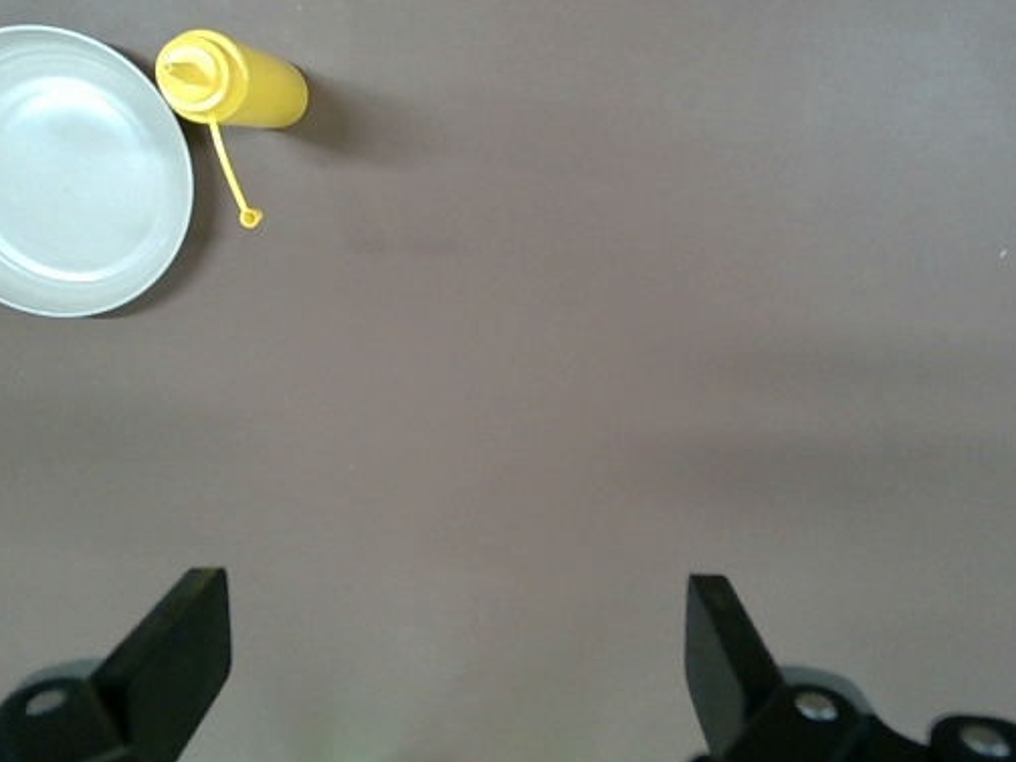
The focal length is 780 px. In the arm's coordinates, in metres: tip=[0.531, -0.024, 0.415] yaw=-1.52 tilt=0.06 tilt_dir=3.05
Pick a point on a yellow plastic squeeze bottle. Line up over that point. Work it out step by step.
Yellow plastic squeeze bottle: at (217, 81)
Spot straight below the gripper: (500, 289)
Gap right in the image: about -0.142 m
Gap up in the image: about 0.133 m
Image right, in the arm's axes = (cos(yaw), sin(yaw)) = (cos(-1.52), sin(-1.52)) = (0.051, -0.999)
Image up, in the arm's axes = (-sin(yaw), cos(yaw)) = (0.999, 0.051)
Move = gap right * image right + gap up * image up = -0.142 * (0.051, -0.999) + 0.133 * (0.999, 0.051) = (0.126, 0.149) m
New position = tip + move = (0.531, -0.024) + (0.126, 0.149) = (0.657, 0.125) m
Distance to move = sqrt(0.126^2 + 0.149^2) = 0.195 m
Lined up to begin with (within 0.02 m)? 0.195 >= 0.02, so no
